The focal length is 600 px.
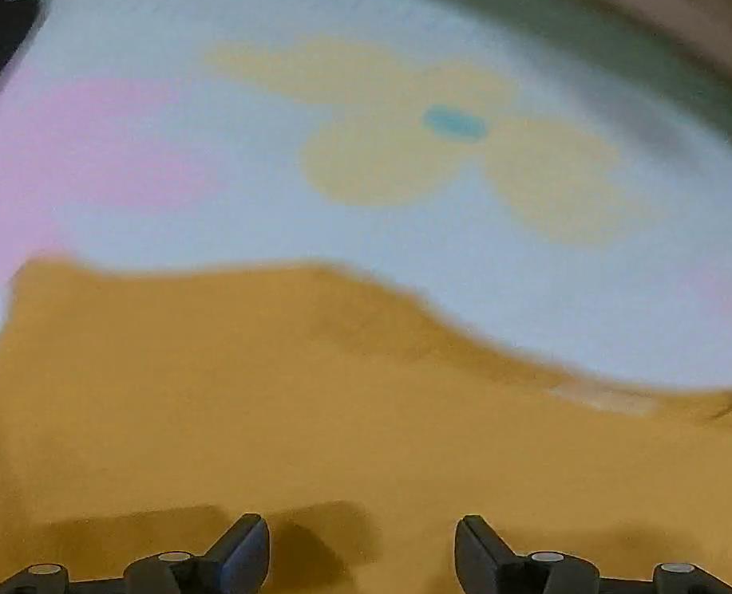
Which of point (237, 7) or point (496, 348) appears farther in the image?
point (237, 7)

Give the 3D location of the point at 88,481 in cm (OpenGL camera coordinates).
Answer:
(-8.5, -5.4, -16.1)

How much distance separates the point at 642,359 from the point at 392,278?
14.1 cm

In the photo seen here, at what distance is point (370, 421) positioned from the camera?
0.210 meters

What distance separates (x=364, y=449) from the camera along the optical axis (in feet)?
0.658

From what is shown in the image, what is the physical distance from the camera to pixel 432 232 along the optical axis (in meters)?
0.309

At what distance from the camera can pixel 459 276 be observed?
29.1 cm

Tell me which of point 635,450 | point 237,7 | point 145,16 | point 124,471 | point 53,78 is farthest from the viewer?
point 237,7

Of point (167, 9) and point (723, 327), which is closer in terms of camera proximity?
point (723, 327)

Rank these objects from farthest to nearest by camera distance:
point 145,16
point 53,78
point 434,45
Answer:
point 434,45 > point 145,16 > point 53,78

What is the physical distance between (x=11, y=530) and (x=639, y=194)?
45.4cm

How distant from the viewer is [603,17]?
2.783ft

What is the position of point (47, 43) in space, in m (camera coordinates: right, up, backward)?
(-0.216, 0.185, -0.344)

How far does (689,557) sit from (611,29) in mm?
853

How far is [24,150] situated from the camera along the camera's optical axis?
0.264 metres

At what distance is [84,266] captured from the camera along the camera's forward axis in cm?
22.2

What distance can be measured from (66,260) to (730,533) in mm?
311

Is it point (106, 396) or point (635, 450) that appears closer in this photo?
point (106, 396)

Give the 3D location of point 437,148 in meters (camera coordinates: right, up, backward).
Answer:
(0.045, 0.096, -0.372)

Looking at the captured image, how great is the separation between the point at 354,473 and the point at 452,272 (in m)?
0.131

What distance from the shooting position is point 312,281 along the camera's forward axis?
0.251 metres

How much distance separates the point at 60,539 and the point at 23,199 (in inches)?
6.52

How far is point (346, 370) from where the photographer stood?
22.4 cm
